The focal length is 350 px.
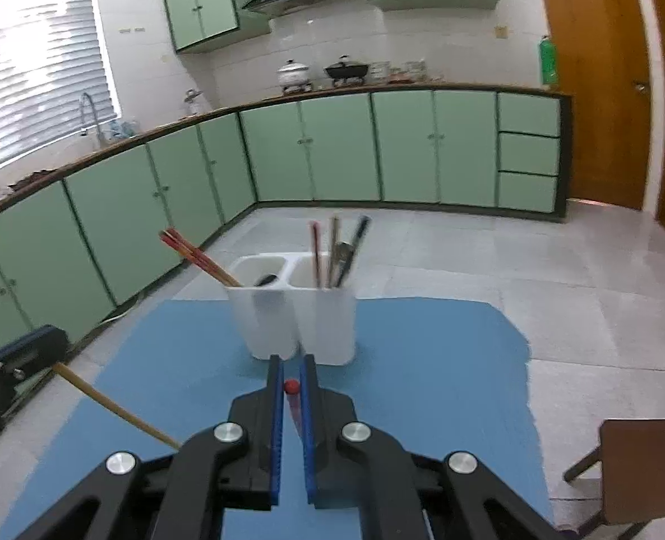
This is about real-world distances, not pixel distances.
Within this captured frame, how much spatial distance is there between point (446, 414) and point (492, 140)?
5.886 feet

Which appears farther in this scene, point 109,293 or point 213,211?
point 213,211

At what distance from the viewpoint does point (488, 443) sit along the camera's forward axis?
0.295 m

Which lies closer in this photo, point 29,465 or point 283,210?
point 29,465

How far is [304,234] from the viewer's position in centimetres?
198.1

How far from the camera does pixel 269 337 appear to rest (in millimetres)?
415

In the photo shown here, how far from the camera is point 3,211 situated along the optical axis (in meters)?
0.836

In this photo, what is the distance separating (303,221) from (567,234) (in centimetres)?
164.0

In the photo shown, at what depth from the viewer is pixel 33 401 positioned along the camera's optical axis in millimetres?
953

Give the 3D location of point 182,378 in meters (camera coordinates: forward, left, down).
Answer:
(0.417, 0.200, 0.147)

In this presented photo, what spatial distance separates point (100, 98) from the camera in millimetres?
1617

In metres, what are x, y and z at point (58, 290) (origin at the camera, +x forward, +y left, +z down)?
(1.119, 1.154, 0.079)

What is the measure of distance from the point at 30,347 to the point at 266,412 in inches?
5.64

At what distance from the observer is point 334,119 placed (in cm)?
196.7

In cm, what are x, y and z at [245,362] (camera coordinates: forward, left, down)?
(43.7, 11.4, 12.3)

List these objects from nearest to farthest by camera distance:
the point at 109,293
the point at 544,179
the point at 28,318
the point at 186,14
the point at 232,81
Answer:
the point at 28,318, the point at 109,293, the point at 544,179, the point at 186,14, the point at 232,81

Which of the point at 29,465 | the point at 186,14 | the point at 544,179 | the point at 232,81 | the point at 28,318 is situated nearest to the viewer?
the point at 29,465

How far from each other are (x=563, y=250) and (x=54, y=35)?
123.17 inches

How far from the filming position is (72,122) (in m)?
1.474

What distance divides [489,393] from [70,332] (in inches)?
61.98

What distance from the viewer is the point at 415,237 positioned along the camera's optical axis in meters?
1.797

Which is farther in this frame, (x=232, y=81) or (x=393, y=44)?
(x=232, y=81)

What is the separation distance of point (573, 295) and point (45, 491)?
1.698m
